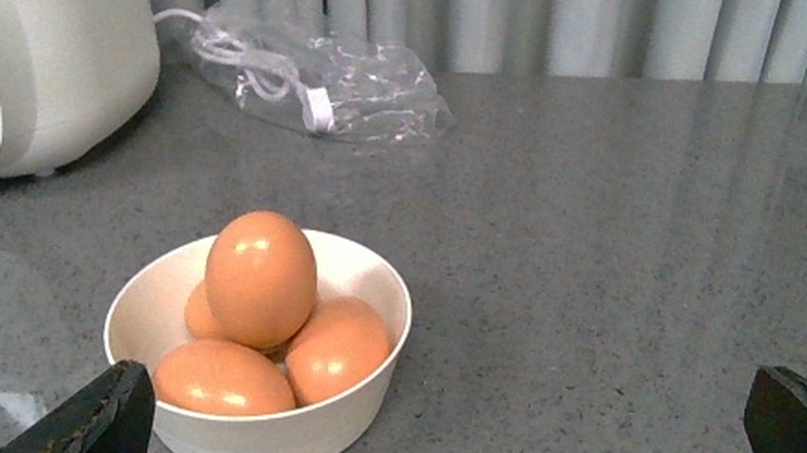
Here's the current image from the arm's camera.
Lining the jaws up with the white bowl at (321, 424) requires a translation of 27 millimetres left and 118 millimetres down.
Along the tool axis, the white bowl sits beyond the tool tip by 108 millimetres.
The forward offset of the top egg from the gripper's fingertips along the approach axis is 147 millimetres.
Relative to the jaws, the side-to-side position of the top egg is 51 millimetres left.
